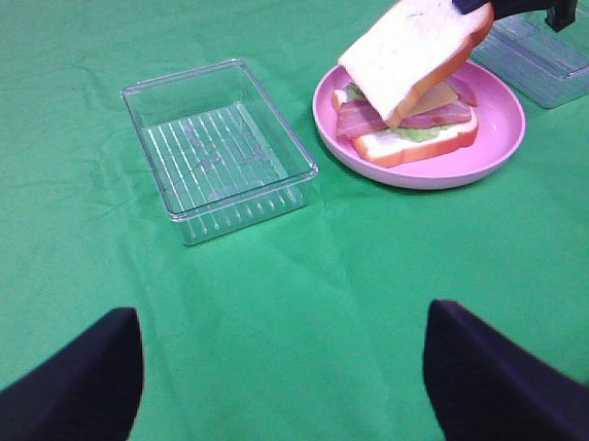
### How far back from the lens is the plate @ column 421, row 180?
463 millimetres.

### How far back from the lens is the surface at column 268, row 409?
355 millimetres.

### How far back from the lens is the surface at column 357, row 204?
476 millimetres.

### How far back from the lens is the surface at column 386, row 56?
474 millimetres.

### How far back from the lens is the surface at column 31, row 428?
71 millimetres.

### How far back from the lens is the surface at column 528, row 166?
510 millimetres.

